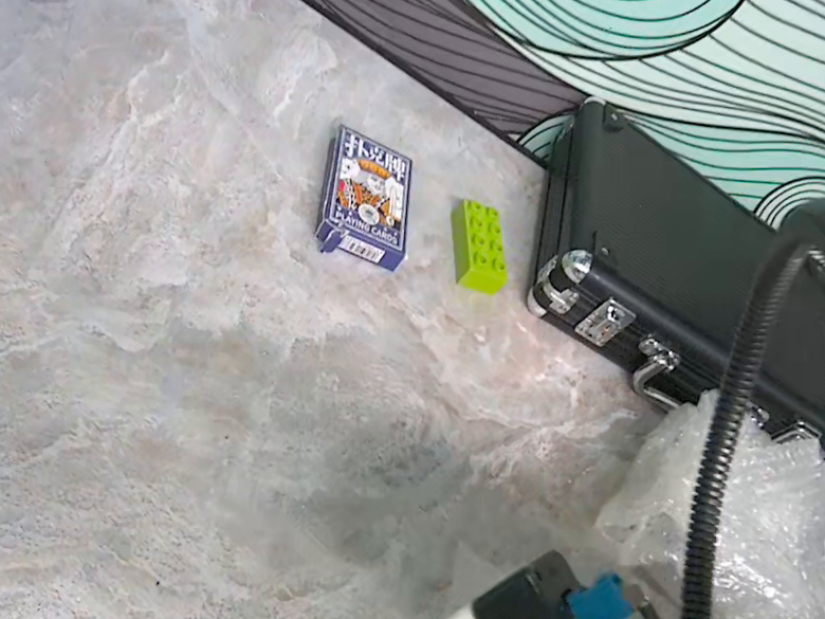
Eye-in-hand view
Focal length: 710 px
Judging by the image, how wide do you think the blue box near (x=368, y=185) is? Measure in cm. ~6.0 cm.
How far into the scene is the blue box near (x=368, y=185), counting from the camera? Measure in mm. ~491 mm.
